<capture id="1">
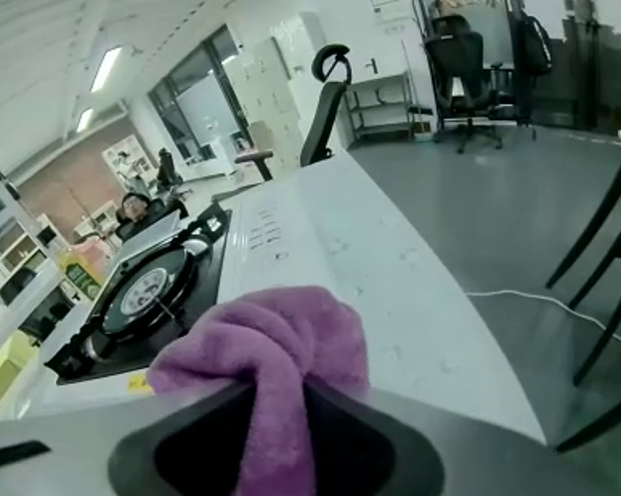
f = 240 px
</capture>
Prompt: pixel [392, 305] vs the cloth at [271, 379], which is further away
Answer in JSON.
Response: {"answer": "pixel [392, 305]"}

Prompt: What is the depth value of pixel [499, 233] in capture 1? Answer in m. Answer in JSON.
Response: {"answer_m": 1.3}

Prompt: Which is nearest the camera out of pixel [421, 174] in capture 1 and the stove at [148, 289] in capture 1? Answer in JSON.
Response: {"answer": "stove at [148, 289] in capture 1"}

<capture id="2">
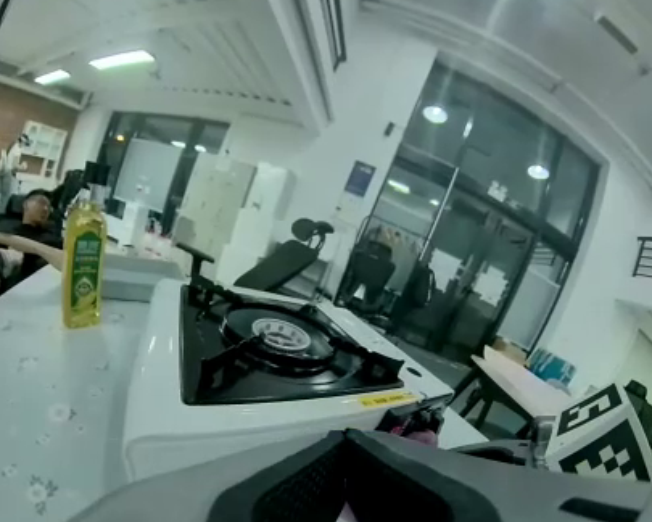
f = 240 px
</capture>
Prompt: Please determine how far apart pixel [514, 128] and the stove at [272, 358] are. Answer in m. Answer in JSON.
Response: {"answer_m": 5.0}

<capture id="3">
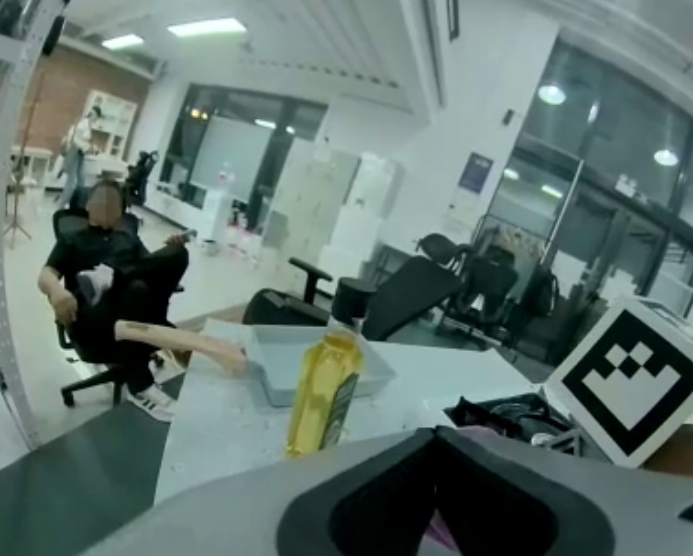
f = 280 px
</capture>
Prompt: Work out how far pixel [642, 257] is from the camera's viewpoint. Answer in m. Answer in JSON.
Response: {"answer_m": 2.4}

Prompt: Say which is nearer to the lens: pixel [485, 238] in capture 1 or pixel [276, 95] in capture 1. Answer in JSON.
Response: {"answer": "pixel [485, 238] in capture 1"}

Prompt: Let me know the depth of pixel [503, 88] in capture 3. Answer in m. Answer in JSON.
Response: {"answer_m": 2.7}

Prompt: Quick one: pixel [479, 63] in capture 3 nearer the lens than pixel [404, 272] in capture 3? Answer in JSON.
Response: {"answer": false}

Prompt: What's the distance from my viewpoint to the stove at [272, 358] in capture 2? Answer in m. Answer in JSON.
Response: {"answer_m": 0.2}

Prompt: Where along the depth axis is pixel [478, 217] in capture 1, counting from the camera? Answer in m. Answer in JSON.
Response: {"answer_m": 1.4}

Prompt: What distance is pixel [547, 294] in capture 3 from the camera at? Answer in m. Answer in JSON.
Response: {"answer_m": 2.6}

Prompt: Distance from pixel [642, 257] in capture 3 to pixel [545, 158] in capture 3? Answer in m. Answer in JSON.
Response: {"answer_m": 2.0}

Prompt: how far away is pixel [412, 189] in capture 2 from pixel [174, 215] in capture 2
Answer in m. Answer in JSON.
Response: {"answer_m": 3.8}

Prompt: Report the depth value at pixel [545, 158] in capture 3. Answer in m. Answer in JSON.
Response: {"answer_m": 2.7}

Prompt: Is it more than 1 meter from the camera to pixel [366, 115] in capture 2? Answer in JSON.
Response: {"answer": true}

